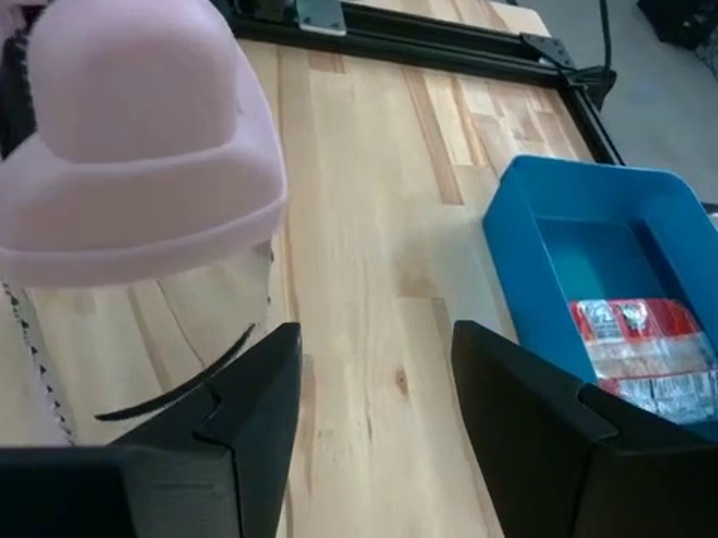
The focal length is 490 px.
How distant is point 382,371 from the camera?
337mm

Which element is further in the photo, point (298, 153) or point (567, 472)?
point (298, 153)

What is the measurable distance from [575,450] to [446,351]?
30.2 centimetres

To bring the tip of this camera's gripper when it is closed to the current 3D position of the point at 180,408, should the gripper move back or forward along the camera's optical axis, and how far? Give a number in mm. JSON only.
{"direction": "back", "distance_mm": 43}

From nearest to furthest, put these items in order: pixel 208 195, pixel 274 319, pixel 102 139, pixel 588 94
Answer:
pixel 102 139
pixel 208 195
pixel 274 319
pixel 588 94

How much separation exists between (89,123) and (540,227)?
433mm

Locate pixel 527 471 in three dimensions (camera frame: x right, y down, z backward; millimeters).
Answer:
(26, 31, -75)

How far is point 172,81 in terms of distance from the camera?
3.34 inches

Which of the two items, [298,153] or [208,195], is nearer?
[208,195]

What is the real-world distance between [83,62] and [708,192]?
8.675ft

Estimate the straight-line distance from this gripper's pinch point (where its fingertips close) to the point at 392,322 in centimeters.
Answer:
25.3

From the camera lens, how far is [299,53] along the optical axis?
1.670 ft

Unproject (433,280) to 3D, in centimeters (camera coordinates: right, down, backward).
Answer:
(5.9, 0.9, -39.3)

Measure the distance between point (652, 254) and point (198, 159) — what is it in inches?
19.18

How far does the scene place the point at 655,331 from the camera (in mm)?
401

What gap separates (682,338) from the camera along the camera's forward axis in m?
0.405

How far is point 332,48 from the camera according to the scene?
1.705 ft

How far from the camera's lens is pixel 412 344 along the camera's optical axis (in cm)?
35.5

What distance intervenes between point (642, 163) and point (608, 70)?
184.8cm

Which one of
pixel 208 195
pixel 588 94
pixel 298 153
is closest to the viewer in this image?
pixel 208 195

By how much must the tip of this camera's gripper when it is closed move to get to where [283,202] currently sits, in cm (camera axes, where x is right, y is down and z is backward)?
(-2.7, -3.6, -2.1)

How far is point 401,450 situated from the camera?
1.020 ft

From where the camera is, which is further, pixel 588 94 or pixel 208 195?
pixel 588 94

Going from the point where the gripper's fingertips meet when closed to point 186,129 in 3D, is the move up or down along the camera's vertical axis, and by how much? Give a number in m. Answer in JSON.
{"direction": "up", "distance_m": 0.045}

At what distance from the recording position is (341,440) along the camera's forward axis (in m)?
0.303

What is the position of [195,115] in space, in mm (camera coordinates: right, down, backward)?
(-32, -30, -92)

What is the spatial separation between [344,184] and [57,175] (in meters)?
0.340
